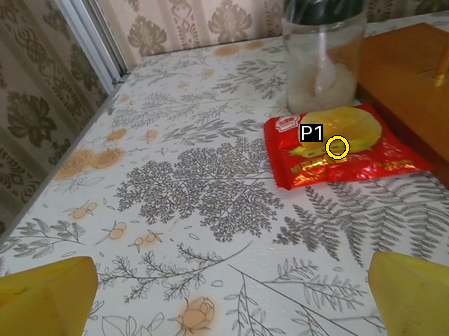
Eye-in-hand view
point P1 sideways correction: Right: 77 mm.
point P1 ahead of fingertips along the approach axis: 115 mm.
